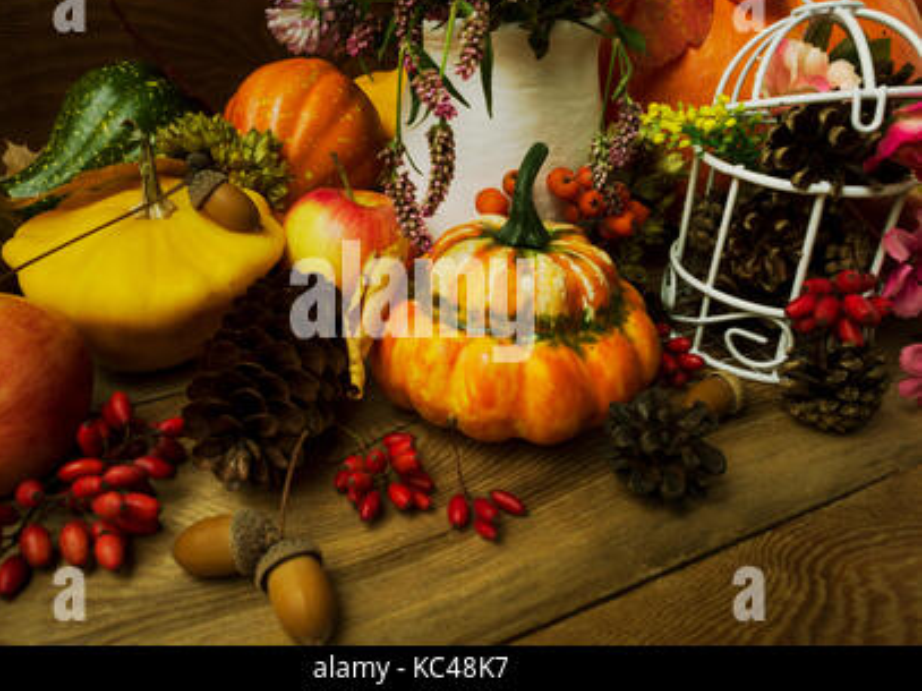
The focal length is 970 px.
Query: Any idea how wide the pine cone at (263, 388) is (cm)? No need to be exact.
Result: 5 centimeters.
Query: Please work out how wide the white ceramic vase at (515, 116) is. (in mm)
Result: 96 millimeters.
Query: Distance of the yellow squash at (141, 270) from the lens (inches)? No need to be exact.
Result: 16 inches.
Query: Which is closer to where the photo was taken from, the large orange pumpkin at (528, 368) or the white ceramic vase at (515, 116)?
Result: The large orange pumpkin.
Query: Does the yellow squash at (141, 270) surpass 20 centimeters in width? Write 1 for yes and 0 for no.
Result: 0
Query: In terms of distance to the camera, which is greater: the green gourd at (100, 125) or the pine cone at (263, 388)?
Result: The green gourd.
